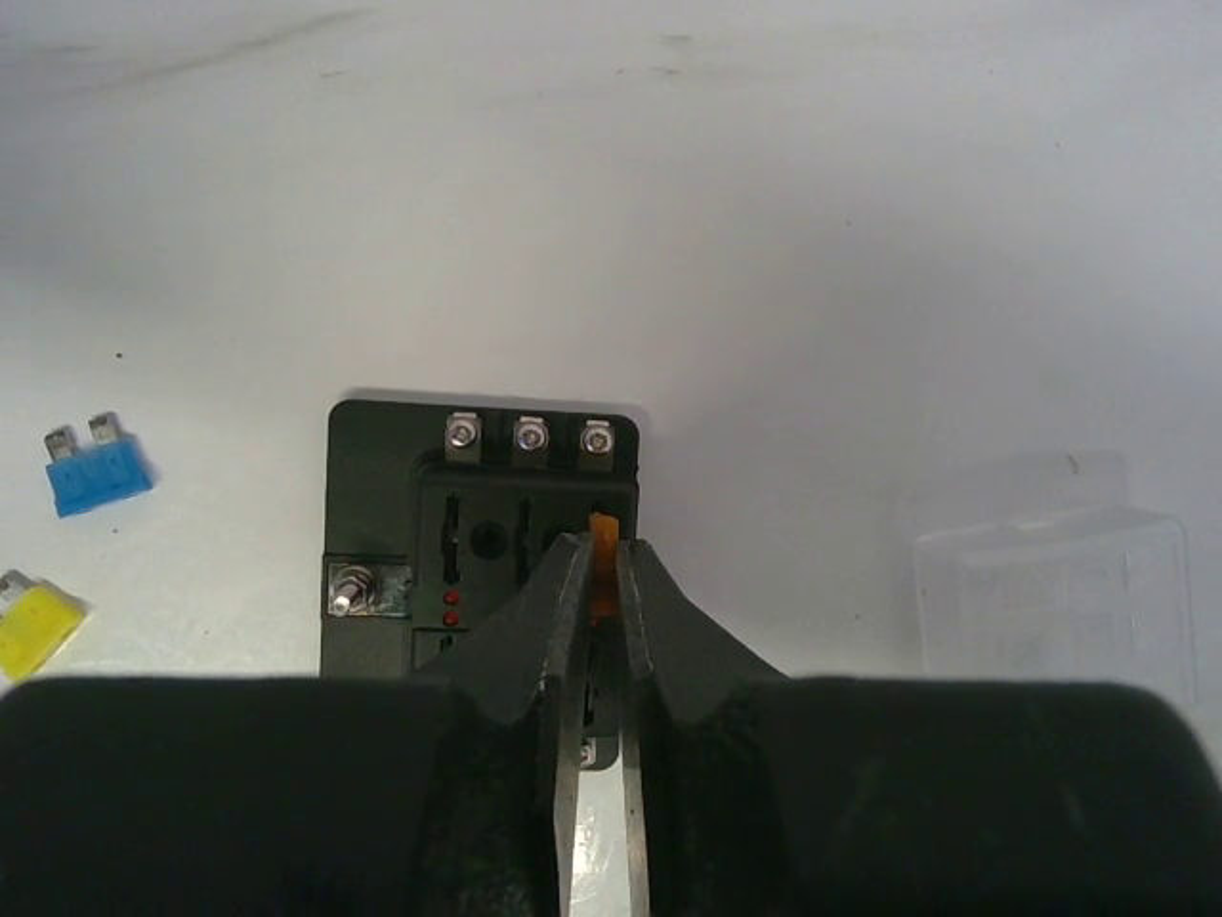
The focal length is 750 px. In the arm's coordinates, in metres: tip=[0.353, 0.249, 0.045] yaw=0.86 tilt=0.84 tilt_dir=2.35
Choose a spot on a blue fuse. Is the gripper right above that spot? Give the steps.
Blue fuse: at (107, 472)
Spot straight below the gripper: (587, 552)
Offset right in the image ≈ -0.105 m
Offset up in the image ≈ 0.015 m
Image right, in the arm's axes = (cos(yaw), sin(yaw)) = (cos(0.86), sin(0.86)) = (0.652, 0.758)
Image up, in the arm's axes = (-sin(yaw), cos(yaw)) = (-0.758, 0.652)
Move = offset right · image right + offset up · image up = -0.105 · (0.652, 0.758) + 0.015 · (-0.758, 0.652) = (-0.080, -0.070) m
New position = tip + move = (0.353, 0.249) + (-0.080, -0.070) = (0.273, 0.179) m
Length of the move = √((-0.080)² + (-0.070)²) = 0.106 m
Lined up (within 0.02 m)? 0.106 ≥ 0.02, so no
